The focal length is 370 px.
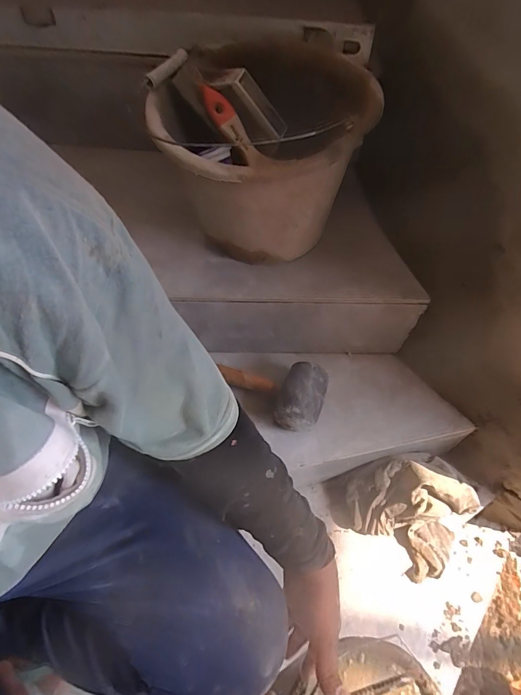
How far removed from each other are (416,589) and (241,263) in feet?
2.482

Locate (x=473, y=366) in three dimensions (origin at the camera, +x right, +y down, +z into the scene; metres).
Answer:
(0.323, 0.029, 0.565)

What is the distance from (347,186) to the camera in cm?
63.3

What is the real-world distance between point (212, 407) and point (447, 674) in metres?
0.753

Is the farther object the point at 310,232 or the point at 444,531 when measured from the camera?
the point at 444,531

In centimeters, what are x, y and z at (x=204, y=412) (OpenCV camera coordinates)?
(-5.0, 5.7, 33.0)

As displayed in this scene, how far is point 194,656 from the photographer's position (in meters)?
0.348

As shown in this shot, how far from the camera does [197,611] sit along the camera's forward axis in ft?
1.170

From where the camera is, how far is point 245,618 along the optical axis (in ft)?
1.197

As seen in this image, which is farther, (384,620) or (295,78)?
(384,620)

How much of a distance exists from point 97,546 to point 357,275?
47.7 centimetres

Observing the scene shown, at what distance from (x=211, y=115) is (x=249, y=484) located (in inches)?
17.80

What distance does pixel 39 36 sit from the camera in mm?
593

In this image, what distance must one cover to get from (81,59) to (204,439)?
25.94 inches

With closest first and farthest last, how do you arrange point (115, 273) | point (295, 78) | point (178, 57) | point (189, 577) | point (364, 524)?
point (115, 273) → point (189, 577) → point (178, 57) → point (295, 78) → point (364, 524)

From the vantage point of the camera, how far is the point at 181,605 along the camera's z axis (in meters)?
0.357

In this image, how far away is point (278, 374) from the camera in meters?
0.617

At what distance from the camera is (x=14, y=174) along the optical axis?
0.171 metres

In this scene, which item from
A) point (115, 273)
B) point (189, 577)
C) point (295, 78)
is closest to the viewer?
point (115, 273)

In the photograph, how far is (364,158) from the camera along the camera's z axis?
0.600 meters

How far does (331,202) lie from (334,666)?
1.716 feet

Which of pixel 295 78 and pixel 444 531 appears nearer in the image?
pixel 295 78

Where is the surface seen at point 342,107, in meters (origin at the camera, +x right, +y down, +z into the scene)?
(0.118, -0.343, 0.532)
